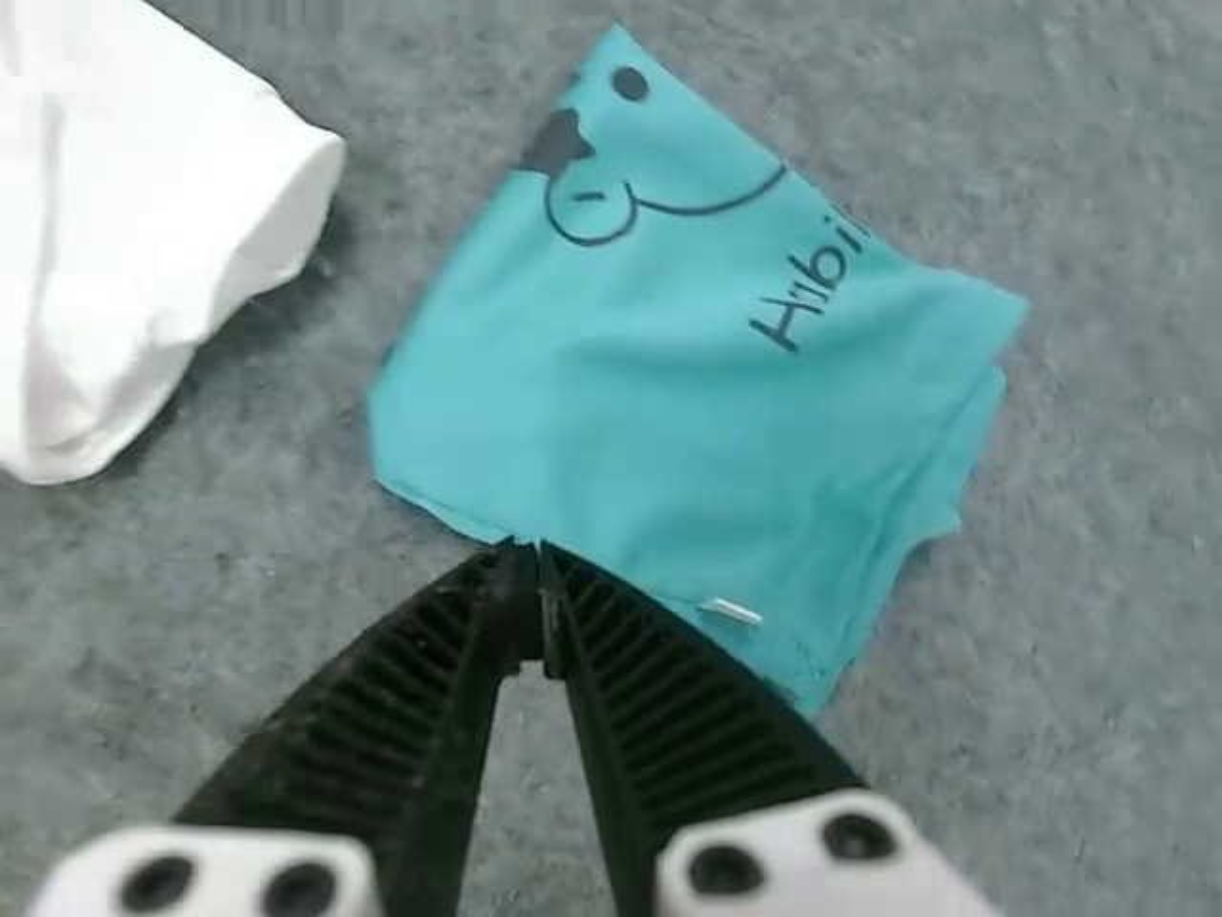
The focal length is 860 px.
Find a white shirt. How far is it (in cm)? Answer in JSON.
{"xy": [167, 190], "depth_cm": 20.9}
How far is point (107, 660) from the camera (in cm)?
21.4
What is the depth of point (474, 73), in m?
0.248
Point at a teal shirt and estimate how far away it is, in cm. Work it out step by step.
Location: (669, 371)
Edges: (467, 233), (921, 540)
Span in pixels = √((921 - 467)² + (540 - 233)²) = 548 px
True span ≈ 16.2 cm
Depth = focal length · true span / span in pixels = 860 · 16.2 / 548 = 25.4 cm
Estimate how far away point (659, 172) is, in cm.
24.8
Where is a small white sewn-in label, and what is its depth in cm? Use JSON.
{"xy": [718, 606], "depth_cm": 24.2}
